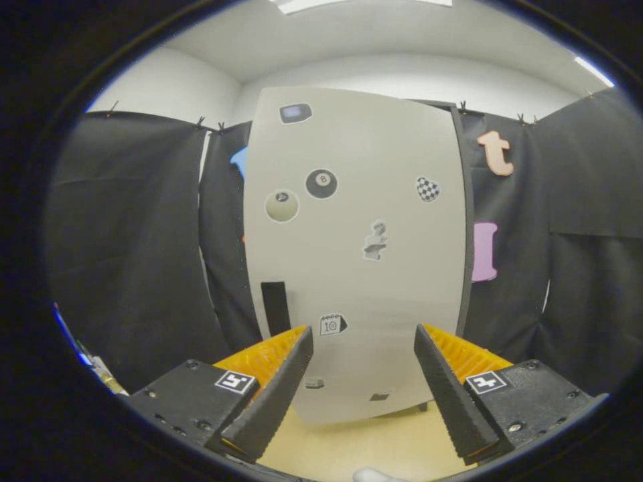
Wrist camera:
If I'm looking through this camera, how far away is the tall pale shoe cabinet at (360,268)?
about 12.3 inches
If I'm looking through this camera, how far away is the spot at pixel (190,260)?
about 38.2 inches
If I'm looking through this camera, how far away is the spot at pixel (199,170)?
about 40.9 inches
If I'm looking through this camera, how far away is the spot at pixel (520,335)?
about 28.5 inches
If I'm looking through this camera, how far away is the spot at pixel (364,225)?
about 12.2 inches
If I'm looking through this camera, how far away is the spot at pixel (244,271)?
about 39.9 inches
